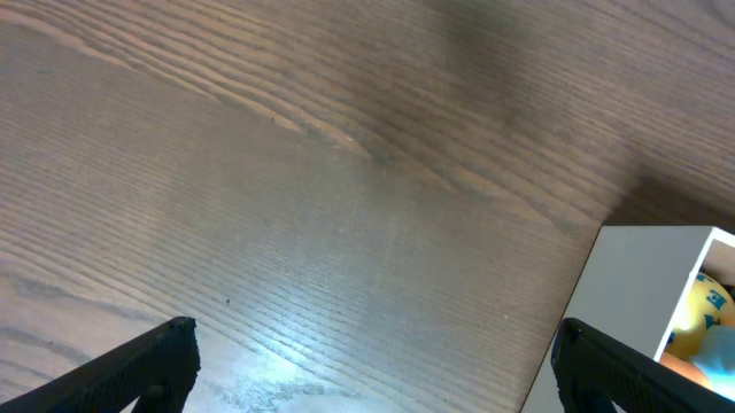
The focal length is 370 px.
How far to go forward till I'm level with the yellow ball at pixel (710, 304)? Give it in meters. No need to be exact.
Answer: Approximately 0.12 meters.
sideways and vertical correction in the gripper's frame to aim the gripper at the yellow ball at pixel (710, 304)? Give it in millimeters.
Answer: 228 millimeters right / 95 millimeters down.
